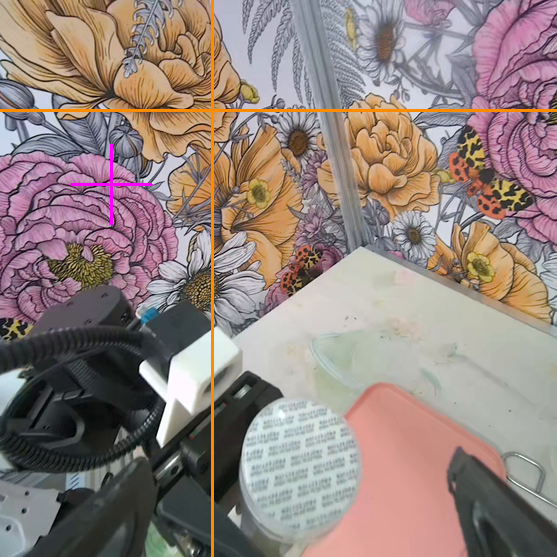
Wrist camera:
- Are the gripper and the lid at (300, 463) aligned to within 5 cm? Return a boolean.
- true
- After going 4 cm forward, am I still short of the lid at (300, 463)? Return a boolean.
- false
